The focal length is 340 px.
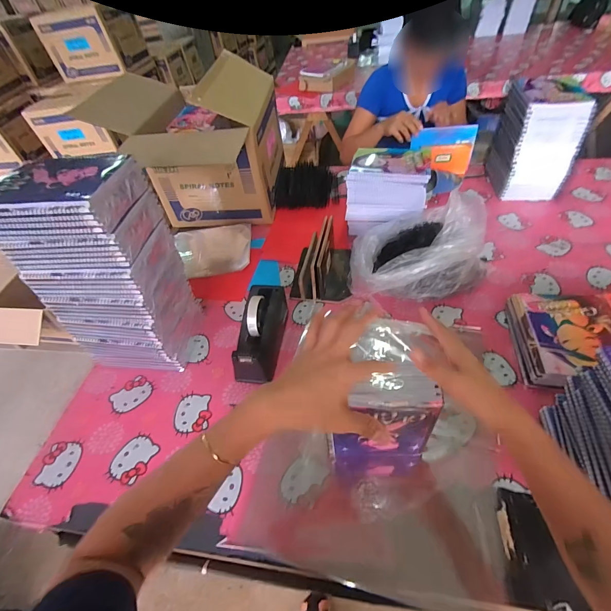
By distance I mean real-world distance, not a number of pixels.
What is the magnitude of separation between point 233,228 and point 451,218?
0.662 meters

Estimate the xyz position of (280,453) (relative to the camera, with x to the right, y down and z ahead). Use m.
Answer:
(-0.046, 0.271, 0.616)

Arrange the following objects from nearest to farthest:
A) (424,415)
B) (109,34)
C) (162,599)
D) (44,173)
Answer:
1. (424,415)
2. (44,173)
3. (162,599)
4. (109,34)

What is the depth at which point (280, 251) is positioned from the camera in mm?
994

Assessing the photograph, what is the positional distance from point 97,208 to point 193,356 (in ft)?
1.263

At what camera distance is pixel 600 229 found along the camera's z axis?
3.060 ft

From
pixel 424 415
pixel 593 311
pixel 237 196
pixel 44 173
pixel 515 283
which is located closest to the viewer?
pixel 424 415

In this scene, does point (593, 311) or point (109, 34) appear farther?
point (109, 34)

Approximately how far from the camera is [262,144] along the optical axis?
3.244 feet

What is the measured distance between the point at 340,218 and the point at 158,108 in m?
0.701

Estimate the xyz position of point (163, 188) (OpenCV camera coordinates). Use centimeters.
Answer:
(-44.4, -36.6, 104.8)

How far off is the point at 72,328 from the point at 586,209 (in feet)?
4.568

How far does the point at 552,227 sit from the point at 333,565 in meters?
1.013

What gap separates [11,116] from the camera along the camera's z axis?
2.063 m

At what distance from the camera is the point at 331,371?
336mm

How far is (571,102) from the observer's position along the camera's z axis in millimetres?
856

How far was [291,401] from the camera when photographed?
325 millimetres

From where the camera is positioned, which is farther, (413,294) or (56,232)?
(413,294)

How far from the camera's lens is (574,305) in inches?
27.31

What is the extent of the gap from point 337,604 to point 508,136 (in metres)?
1.620

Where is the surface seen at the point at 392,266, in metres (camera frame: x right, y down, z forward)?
(0.196, -0.087, 0.755)

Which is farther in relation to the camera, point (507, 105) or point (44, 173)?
point (507, 105)

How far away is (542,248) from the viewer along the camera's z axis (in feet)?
2.916
